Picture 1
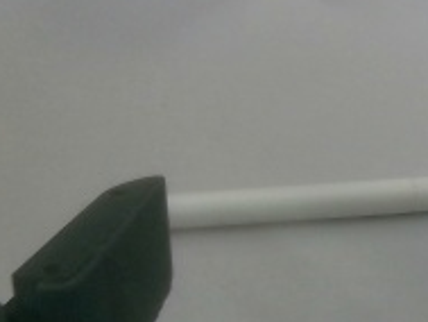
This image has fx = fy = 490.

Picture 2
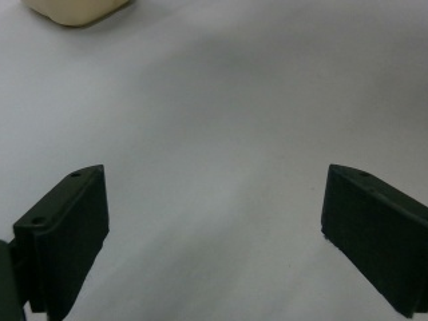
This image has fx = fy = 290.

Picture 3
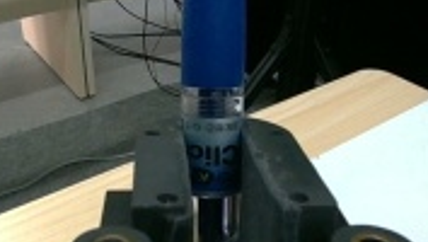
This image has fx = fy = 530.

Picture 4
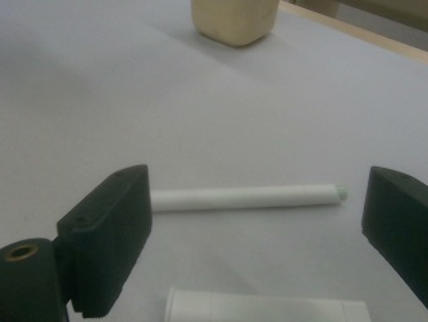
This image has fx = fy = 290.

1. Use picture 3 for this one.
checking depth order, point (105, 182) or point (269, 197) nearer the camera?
point (269, 197)
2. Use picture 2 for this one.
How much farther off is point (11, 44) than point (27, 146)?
0.048 m
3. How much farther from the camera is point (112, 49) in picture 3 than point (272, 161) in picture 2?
1.984 m
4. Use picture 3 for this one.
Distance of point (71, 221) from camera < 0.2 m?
no
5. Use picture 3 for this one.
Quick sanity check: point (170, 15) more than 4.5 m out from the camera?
no
